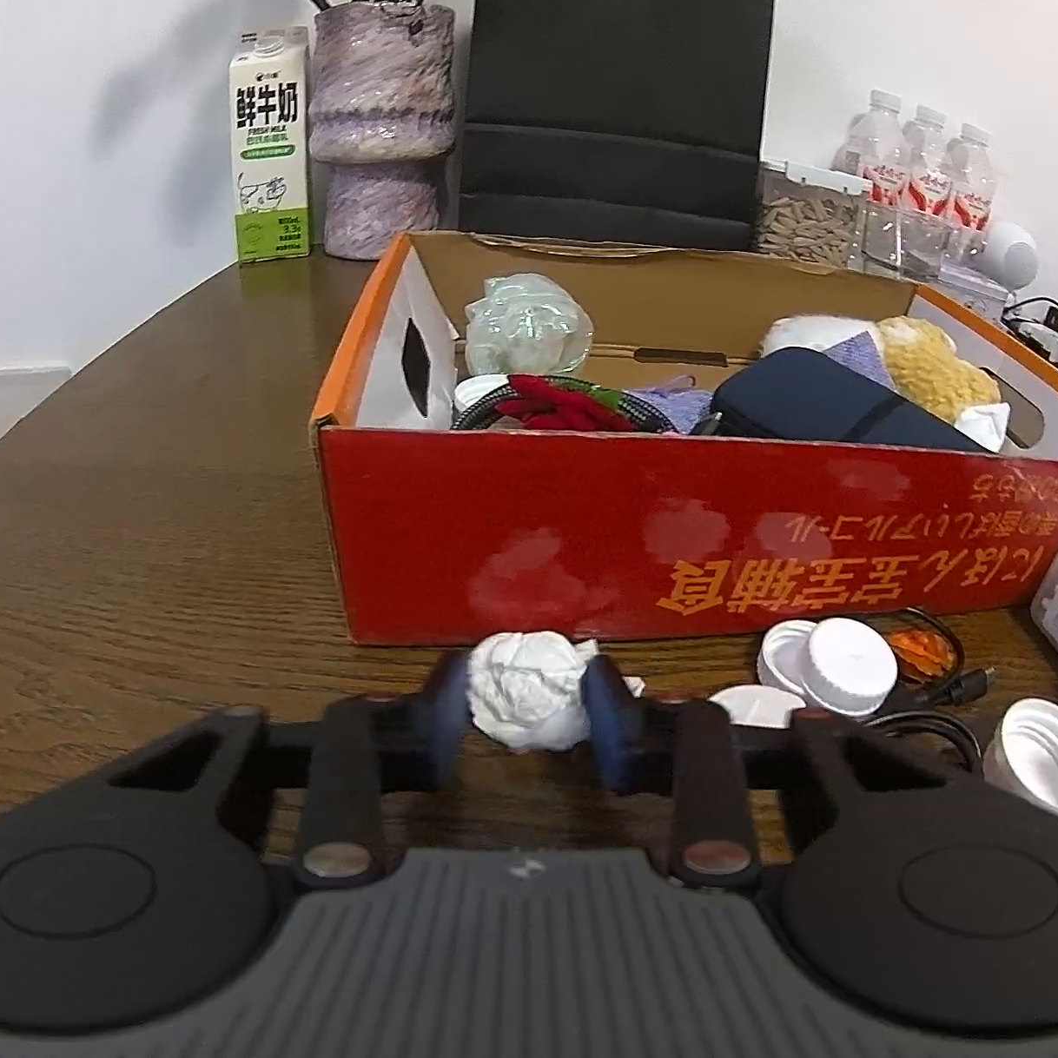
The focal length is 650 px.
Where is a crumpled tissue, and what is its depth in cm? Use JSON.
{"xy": [531, 690], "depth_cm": 13.7}
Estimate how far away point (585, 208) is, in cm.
51.8
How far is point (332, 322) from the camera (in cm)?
41.3
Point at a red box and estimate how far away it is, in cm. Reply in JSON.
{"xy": [709, 538], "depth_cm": 16.4}
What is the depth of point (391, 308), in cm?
23.4
